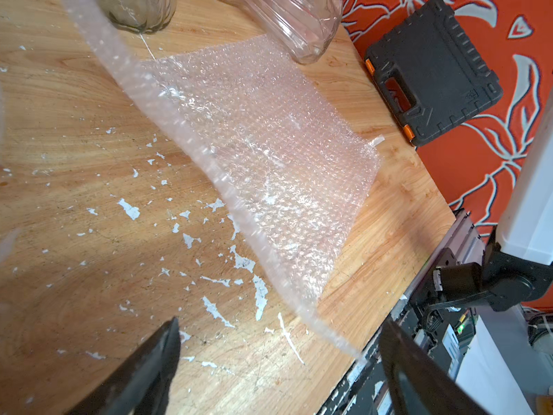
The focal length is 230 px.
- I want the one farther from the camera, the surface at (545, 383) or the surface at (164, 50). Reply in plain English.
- In this photo, of the surface at (545, 383) and the surface at (164, 50), the more distant one is the surface at (545, 383).
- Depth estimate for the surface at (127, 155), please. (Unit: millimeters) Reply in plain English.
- Looking through the camera, the surface at (127, 155) is about 213 millimetres away.
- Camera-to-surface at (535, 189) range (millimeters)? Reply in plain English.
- From the lens, the surface at (535, 189) is about 260 millimetres away.
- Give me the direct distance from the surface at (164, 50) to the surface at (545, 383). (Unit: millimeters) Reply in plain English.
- distance from the surface at (164, 50) to the surface at (545, 383) is roughly 897 millimetres
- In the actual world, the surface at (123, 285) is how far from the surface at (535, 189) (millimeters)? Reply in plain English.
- Measured in 3D, the distance from the surface at (123, 285) to the surface at (535, 189) is 428 millimetres.
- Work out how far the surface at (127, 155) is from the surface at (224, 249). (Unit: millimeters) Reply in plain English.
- The direct distance between the surface at (127, 155) and the surface at (224, 249) works out to 119 millimetres.
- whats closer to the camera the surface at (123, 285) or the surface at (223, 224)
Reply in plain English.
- Of the surface at (123, 285) and the surface at (223, 224), the camera is closer to the surface at (123, 285).
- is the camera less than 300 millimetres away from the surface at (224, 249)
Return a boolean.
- True
